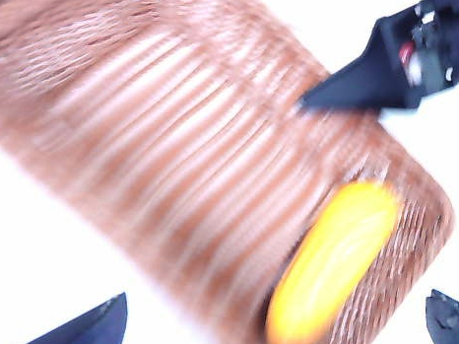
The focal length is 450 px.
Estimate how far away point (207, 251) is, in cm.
32.3
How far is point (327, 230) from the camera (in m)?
0.32
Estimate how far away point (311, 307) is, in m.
0.30
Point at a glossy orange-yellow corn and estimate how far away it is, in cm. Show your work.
Location: (335, 264)
Endpoints: (298, 248), (356, 286)
Span in pixels = √((356 − 298)² + (286 − 248)²) = 69 px
Actual span ≈ 4.9 cm
Depth = focal length × actual span ÷ span in pixels = 450 × 4.9 ÷ 69 = 32.0 cm
